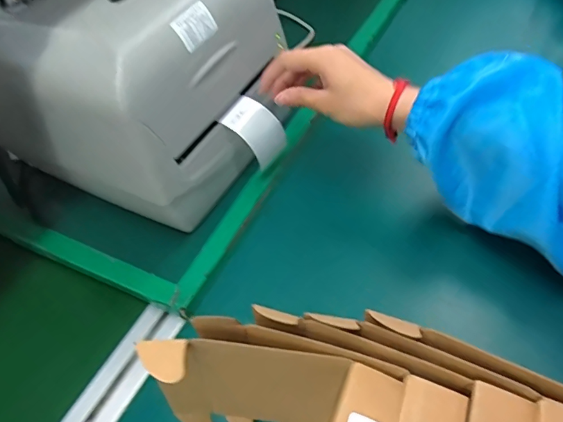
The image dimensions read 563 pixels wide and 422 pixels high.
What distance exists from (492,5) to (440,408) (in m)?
0.64

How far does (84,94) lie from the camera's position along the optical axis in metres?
0.34

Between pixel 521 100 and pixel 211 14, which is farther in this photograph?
pixel 211 14

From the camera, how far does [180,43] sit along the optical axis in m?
0.36

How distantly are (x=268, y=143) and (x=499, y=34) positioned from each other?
462mm

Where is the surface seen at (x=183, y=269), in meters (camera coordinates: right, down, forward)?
(-0.087, 0.052, 0.417)

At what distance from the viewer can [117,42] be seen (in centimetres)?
33.7

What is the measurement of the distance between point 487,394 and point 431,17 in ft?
2.22

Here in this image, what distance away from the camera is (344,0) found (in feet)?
2.40

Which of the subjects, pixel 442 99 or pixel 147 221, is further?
pixel 147 221

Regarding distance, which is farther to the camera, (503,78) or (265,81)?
(265,81)

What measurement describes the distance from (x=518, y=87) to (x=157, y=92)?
264 millimetres

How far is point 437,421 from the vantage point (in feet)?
0.66

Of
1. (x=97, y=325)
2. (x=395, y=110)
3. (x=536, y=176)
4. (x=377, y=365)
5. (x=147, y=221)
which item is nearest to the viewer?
(x=377, y=365)

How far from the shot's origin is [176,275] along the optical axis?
0.41 m

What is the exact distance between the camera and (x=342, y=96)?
386mm

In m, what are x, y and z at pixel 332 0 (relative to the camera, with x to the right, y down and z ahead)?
(0.080, -0.331, 0.740)

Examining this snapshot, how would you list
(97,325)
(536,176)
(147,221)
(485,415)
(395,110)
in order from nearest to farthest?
(485,415)
(536,176)
(395,110)
(147,221)
(97,325)

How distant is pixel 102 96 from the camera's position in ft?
1.10

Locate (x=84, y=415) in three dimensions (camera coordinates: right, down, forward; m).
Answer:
(-0.154, 0.160, 0.369)

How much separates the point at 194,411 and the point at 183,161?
0.659ft

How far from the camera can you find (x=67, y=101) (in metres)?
0.36

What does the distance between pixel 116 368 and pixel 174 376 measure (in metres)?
0.21
